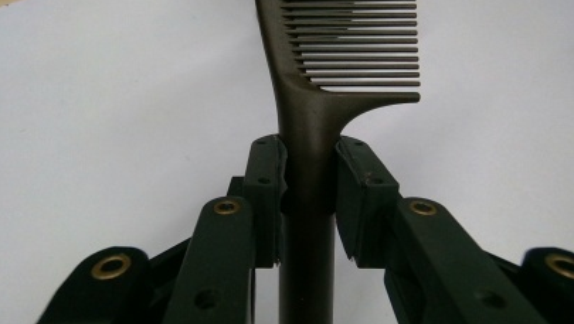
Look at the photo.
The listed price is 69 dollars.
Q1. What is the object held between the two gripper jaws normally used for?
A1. Combing or detangling hair

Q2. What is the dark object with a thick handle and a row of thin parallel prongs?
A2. It is a comb.

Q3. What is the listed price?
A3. 69 dollars

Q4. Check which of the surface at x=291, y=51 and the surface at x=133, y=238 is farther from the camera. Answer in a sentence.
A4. It would be the surface at x=133, y=238.

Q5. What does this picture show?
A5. A black robotic gripper has its two jaws on either side of the handle of a dark comb, against a plain whitish surface.

